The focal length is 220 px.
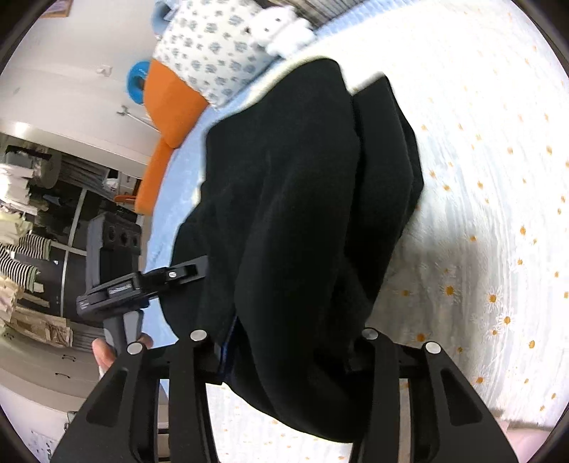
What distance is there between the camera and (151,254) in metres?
0.85

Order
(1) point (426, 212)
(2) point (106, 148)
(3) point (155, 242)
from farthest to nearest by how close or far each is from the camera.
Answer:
(2) point (106, 148) > (3) point (155, 242) > (1) point (426, 212)

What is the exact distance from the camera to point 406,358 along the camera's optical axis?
0.07m

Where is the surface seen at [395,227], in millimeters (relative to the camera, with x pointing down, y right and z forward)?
(-5, 58, 104)

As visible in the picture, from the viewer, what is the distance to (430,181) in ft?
0.43

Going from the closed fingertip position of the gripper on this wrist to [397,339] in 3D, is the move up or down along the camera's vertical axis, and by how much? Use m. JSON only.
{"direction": "down", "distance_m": 0.027}

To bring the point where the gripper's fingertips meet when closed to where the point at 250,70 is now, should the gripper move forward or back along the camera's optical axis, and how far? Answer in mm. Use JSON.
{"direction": "forward", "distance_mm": 372}

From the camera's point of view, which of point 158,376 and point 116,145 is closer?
point 158,376

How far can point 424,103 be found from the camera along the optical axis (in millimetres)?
144

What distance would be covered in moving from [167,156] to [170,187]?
0.32 m

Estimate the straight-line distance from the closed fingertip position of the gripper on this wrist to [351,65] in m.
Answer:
0.31

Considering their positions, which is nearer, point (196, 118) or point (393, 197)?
point (393, 197)

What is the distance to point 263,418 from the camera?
0.18 metres

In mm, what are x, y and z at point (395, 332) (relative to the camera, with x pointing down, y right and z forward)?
(59, 69, 114)

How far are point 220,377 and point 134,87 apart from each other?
5.343 feet

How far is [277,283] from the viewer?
0.08m

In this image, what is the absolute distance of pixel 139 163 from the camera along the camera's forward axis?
1212mm

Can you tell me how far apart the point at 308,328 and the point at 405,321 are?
7.8 centimetres

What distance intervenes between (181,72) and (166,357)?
0.80 m

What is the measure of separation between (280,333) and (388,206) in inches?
3.17

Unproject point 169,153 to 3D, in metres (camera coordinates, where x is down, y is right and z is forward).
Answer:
(-0.487, -0.668, 1.084)

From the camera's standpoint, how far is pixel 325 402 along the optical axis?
6.7 cm

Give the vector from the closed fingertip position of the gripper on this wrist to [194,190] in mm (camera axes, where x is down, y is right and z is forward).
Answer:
(-174, -267, 471)

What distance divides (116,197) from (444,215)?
2483 mm

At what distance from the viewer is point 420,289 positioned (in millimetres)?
113

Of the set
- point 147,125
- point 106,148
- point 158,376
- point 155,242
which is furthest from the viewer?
point 147,125

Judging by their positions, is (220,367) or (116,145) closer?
(220,367)
